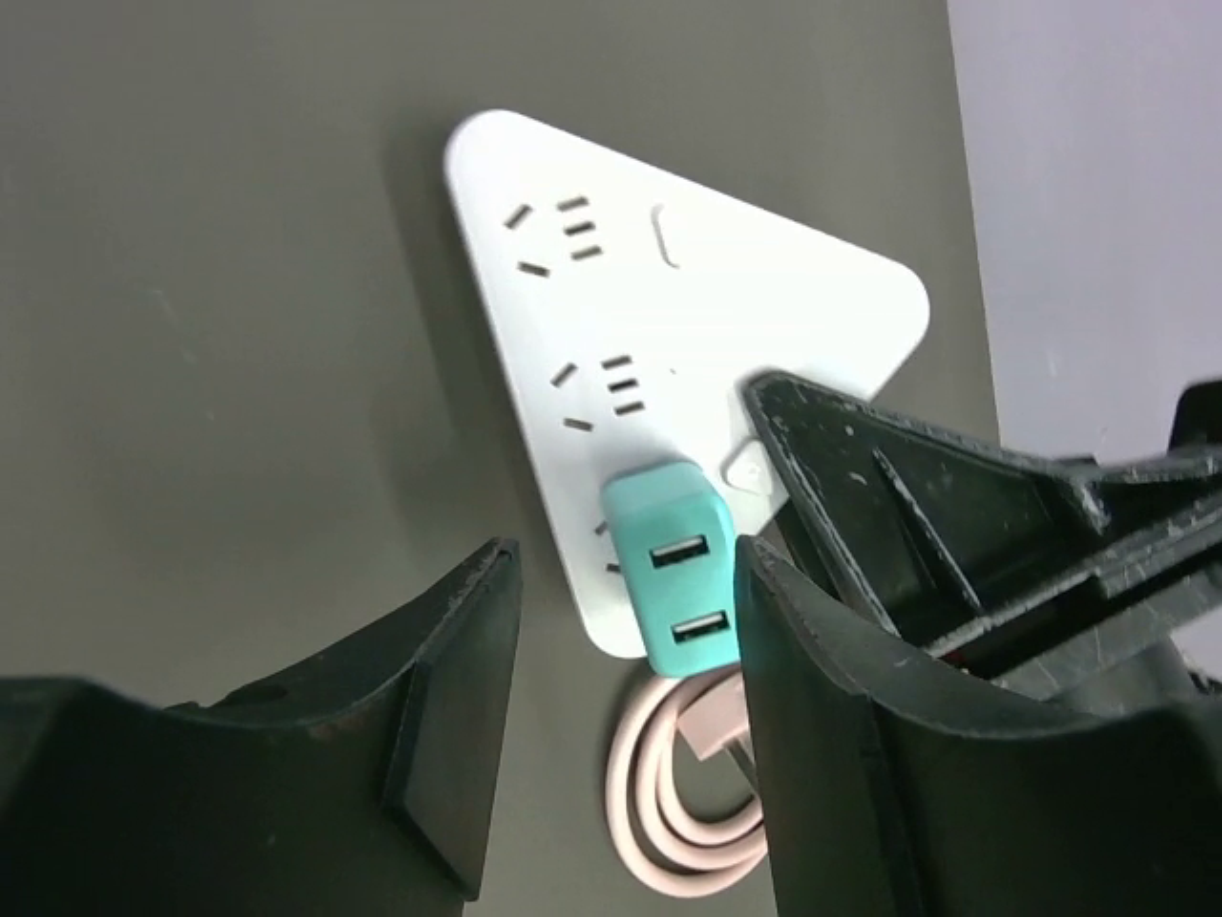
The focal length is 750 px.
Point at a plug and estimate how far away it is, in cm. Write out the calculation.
Position in the image: (669, 516)
Endpoints: (653, 468), (712, 668)
Size in the image = sqrt((712 - 653)^2 + (668 - 468)^2) = 209 px
Physical size ≈ 5.2 cm
Depth = focal length * physical size / size in the image = 750 * 5.2 / 209 = 18.7 cm
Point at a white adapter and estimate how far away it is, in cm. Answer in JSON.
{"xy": [642, 291], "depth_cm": 18.7}
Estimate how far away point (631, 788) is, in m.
0.261
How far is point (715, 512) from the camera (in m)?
0.179
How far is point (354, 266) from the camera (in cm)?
19.8
